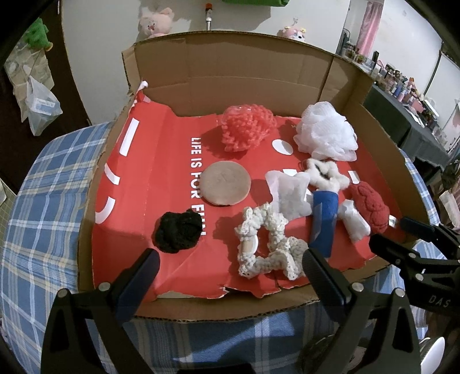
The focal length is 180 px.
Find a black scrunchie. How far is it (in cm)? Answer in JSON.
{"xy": [178, 231], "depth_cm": 13.4}
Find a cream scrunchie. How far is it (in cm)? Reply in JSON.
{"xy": [267, 244], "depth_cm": 15.3}
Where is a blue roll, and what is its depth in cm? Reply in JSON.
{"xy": [323, 224], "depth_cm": 15.8}
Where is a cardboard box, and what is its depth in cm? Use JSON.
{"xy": [230, 78], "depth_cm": 20.6}
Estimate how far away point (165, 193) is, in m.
0.18
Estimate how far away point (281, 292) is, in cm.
12.6
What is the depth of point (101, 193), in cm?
11.9
